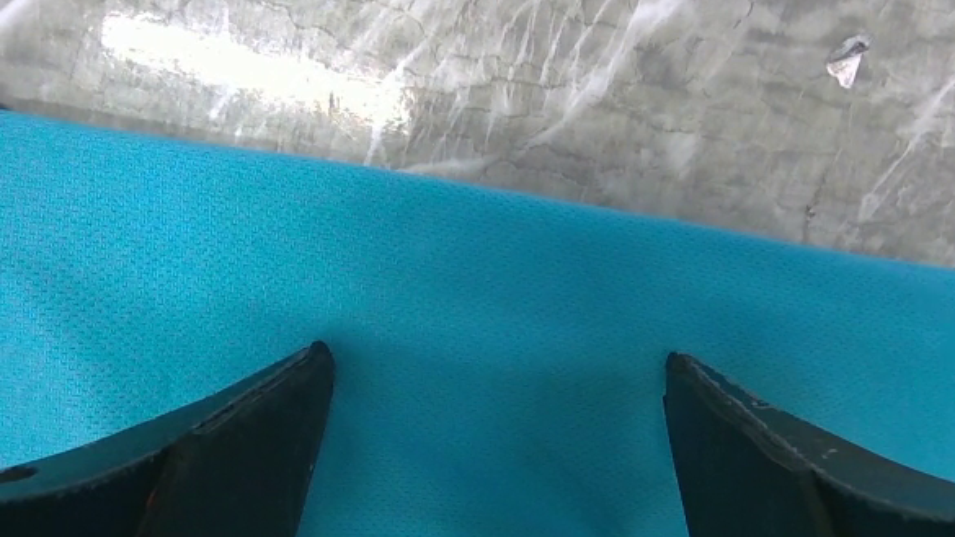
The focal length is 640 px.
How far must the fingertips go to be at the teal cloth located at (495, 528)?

My estimate: 40 mm.

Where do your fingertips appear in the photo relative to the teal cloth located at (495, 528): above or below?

In the photo, the fingertips are above the teal cloth located at (495, 528).

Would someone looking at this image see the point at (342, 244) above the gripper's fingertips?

Yes.

